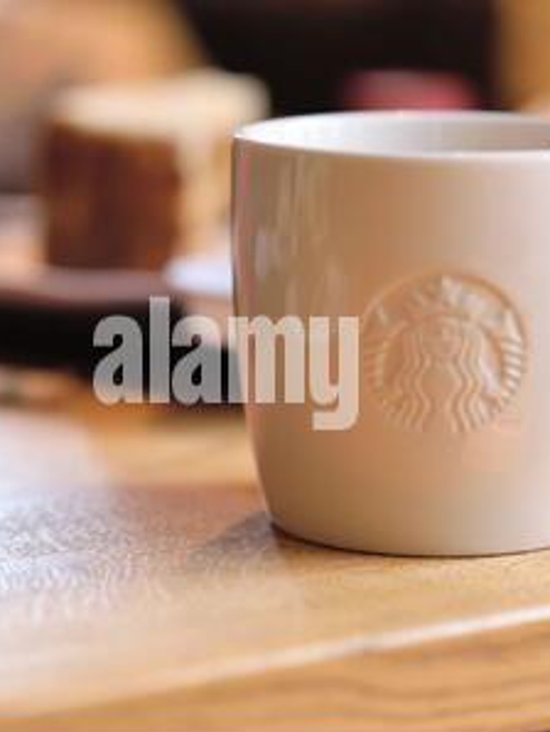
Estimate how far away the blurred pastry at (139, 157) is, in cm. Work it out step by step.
Opposite edges: (45, 115), (267, 115)
Physical size ≈ 8.6 cm
Size in pixels = 267 - 45 = 222 px
Focal length ≈ 2630 px
Depth = focal length * physical size / size in pixels = 2630 * 8.6 / 222 = 101.9 cm
